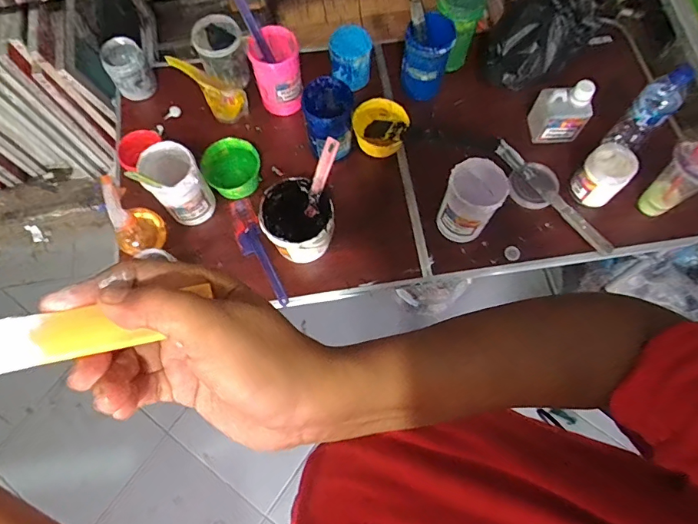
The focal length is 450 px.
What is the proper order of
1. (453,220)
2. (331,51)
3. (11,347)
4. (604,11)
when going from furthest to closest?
(604,11)
(331,51)
(453,220)
(11,347)

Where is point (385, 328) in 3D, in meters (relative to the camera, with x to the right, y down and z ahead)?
(0.121, 0.223, 1.508)

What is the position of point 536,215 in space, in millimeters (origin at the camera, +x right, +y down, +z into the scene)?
(359, -89, 861)

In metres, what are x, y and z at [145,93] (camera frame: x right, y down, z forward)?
(-0.440, -0.364, 0.970)

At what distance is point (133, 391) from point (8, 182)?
67.55 inches

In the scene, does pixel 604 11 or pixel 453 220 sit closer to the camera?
pixel 453 220

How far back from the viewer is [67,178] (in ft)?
5.180

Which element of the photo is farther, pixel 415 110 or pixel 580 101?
pixel 415 110

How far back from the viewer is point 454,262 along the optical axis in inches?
34.05

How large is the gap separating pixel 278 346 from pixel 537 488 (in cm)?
17.7

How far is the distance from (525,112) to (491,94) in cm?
9.3

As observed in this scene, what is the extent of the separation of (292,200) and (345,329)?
800 millimetres

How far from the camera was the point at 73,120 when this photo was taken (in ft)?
4.296

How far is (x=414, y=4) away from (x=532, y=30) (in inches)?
8.76

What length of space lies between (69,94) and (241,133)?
606 millimetres

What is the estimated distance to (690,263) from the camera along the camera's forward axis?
1.136 m

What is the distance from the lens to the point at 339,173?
949 mm

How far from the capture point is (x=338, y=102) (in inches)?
33.55

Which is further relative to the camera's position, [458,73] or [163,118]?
[458,73]

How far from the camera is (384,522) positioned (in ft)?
1.022

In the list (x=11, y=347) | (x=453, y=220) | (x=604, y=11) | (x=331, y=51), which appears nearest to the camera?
(x=11, y=347)

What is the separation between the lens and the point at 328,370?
0.706 feet

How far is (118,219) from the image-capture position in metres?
0.766
